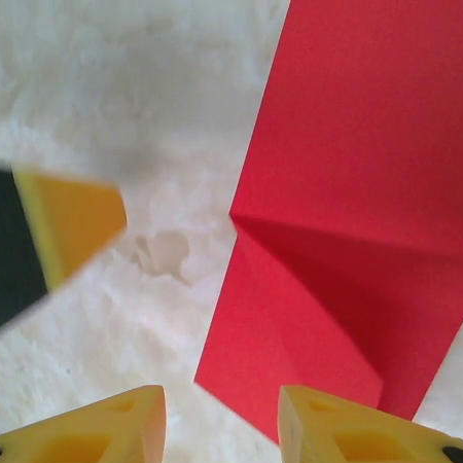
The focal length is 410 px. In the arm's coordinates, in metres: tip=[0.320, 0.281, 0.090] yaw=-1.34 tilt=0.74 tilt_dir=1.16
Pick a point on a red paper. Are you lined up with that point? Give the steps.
Red paper: pixel (399, 146)
Going straight down, the gripper lands at: (344, 334)
Gap right in the picture: about 0.020 m
Gap up in the picture: about 0.070 m
Picture right, in the arm's axes = (cos(yaw), sin(yaw)) = (cos(-1.34), sin(-1.34)) = (0.229, -0.973)
Picture up, in the arm's axes = (-sin(yaw), cos(yaw)) = (0.973, 0.229)
Move = gap right * picture right + gap up * picture up = 0.020 * (0.229, -0.973) + 0.070 * (0.973, 0.229) = (0.073, -0.003) m
Target = tip + move = (0.320, 0.281) + (0.073, -0.003) = (0.393, 0.278) m
Distance to move = sqrt(0.073^2 + (-0.003)^2) = 0.073 m
Lined up (within 0.02 m)? 0.073 >= 0.02, so no
